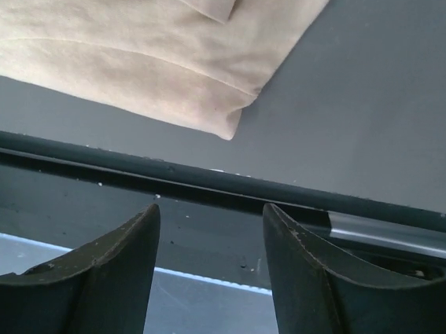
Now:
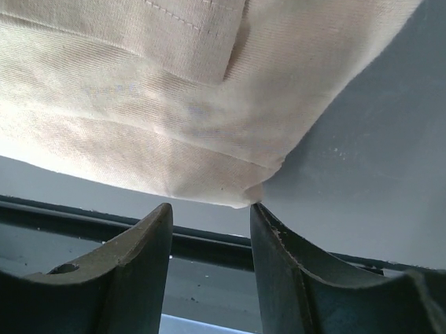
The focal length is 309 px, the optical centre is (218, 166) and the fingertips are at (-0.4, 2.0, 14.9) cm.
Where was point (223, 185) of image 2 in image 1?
[216, 105]
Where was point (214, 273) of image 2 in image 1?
[194, 213]
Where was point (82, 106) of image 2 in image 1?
[121, 38]
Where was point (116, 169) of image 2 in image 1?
[134, 93]
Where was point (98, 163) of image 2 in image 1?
[121, 87]
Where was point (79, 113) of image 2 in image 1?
[116, 44]
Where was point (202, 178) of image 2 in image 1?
[201, 100]
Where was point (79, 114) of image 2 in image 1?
[115, 45]
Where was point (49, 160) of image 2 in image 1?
[79, 86]
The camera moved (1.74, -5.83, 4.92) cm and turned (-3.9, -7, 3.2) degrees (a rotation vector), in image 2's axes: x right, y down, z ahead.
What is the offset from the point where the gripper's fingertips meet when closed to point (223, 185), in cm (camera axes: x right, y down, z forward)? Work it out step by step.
Match in image 1: (216, 105)
Lens distortion: small
Corrected for the turn = (216, 105) rotated by (3.9, 7, -3.2) degrees = (250, 82)
Parallax in y = 82 - 185 = -103 px
Pixels from centre = 82 - 166 = -84 px
Depth = (focal length × move down - pixels from centre × move ahead) / parallax = (309 × (-5.83) - (-84) × 4.92) / (-103) = (-1801.47 - (-413.28)) / (-103) = -1388.19 / (-103) = 13.5 cm
Right of the camera = (x - centre x) × depth / focal length = (223 - 218) × 13.5 / 309 = 0.2 cm
Down from the camera = (y - centre y) × depth / focal length = (185 - 166) × 13.5 / 309 = 0.8 cm
From the fingertips = (right, down, depth) - fingertips = (0.2, 0.8, 13.5) - (-0.4, 2.0, 14.9) = (0.6, -1.2, -1.4) cm
Between the fingers? no
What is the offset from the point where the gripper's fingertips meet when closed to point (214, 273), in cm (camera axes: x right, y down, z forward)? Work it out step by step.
Match in image 1: (194, 213)
Lens distortion: small
Corrected for the turn = (194, 213) rotated by (3.9, 7, -3.2) degrees = (234, 192)
Parallax in y = 192 - 273 = -81 px
Pixels from centre = 192 - 166 = 26 px
Depth = (focal length × move down - pixels from centre × move ahead) / parallax = (309 × (-5.83) - 26 × 4.92) / (-81) = (-1801.47 - 127.92) / (-81) = -1929.39 / (-81) = 23.8 cm
Right of the camera = (x - centre x) × depth / focal length = (214 - 218) × 23.8 / 309 = -0.3 cm
Down from the camera = (y - centre y) × depth / focal length = (273 - 166) × 23.8 / 309 = 8.2 cm
From the fingertips = (right, down, depth) - fingertips = (-0.3, 8.2, 23.8) - (-0.4, 2.0, 14.9) = (0.1, 6.2, 8.9) cm
Between the fingers? no
